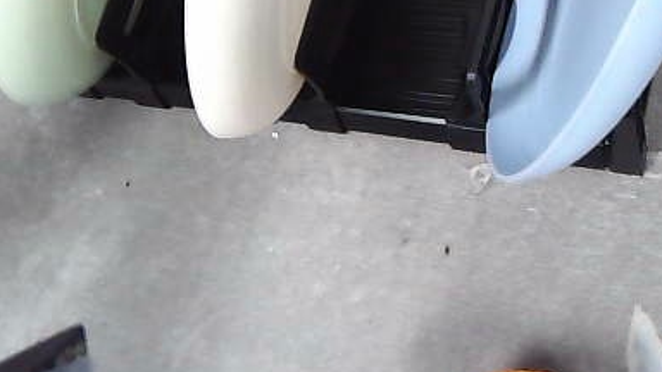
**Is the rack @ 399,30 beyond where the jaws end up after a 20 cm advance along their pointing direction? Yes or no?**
yes

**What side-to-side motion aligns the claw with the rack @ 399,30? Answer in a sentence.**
I need to move sideways to line up with the rack @ 399,30, and the move is 1.8 cm right.

